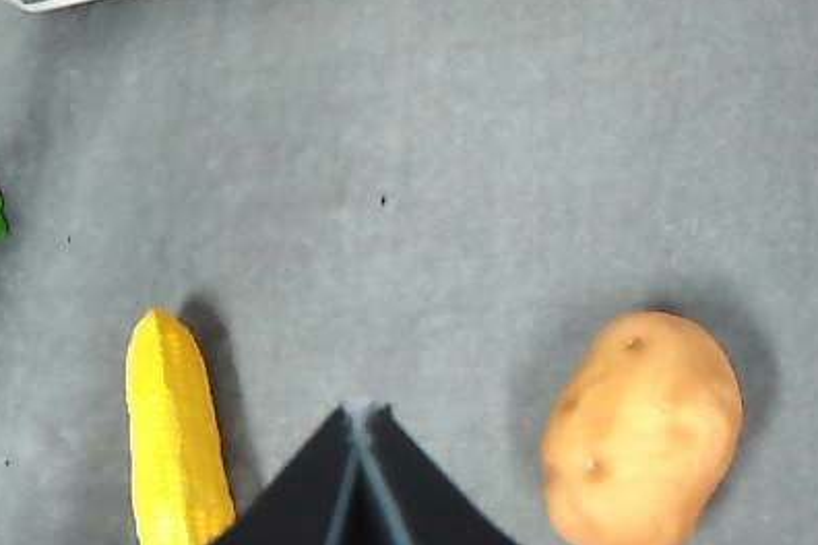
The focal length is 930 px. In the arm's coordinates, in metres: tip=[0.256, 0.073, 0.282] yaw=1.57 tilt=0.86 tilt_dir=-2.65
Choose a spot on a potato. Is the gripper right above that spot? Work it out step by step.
Potato: pixel (643, 432)
Spot straight below the gripper: (682, 536)
Gap right in the picture ≈ -0.005 m
Gap up in the picture ≈ 0.033 m
Picture right, in the arm's axes = (cos(yaw), sin(yaw)) = (cos(1.57), sin(1.57)) = (0.001, 1.000)
Picture up, in the arm's axes = (-sin(yaw), cos(yaw)) = (-1.000, 0.001)
Move = gap right × picture right + gap up × picture up = -0.005 × (0.001, 1.000) + 0.033 × (-1.000, 0.001) = (-0.033, -0.005) m
Target = tip + move = (0.256, 0.073) + (-0.033, -0.005) = (0.223, 0.068) m
Distance to move = √((-0.033)² + (-0.005)²) = 0.033 m
Lined up (within 0.02 m)? 0.033 ≥ 0.02, so no
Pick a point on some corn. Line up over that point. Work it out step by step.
Corn: pixel (182, 508)
Spot straight below the gripper: (682, 536)
Gap right in the picture ≈ -0.221 m
Gap up in the picture ≈ 0.015 m
Picture right, in the arm's axes = (cos(yaw), sin(yaw)) = (cos(1.57), sin(1.57)) = (0.001, 1.000)
Picture up, in the arm's axes = (-sin(yaw), cos(yaw)) = (-1.000, 0.001)
Move = gap right × picture right + gap up × picture up = -0.221 × (0.001, 1.000) + 0.015 × (-1.000, 0.001) = (-0.015, -0.221) m
Target = tip + move = (0.256, 0.073) + (-0.015, -0.221) = (0.241, -0.148) m
Distance to move = √((-0.015)² + (-0.221)²) = 0.222 m
Lined up before the move (within 0.02 m)? 0.222 ≥ 0.02, so no
